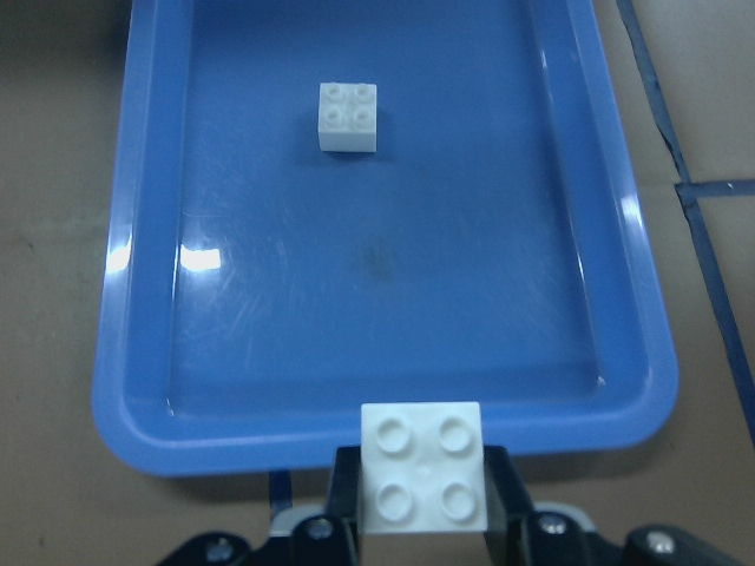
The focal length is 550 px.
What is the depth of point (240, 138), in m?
0.318
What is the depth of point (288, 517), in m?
0.113
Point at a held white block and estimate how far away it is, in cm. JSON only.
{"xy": [424, 466], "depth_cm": 14.0}
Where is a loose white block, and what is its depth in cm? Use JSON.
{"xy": [348, 117], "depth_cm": 30.1}
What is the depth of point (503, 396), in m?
0.272
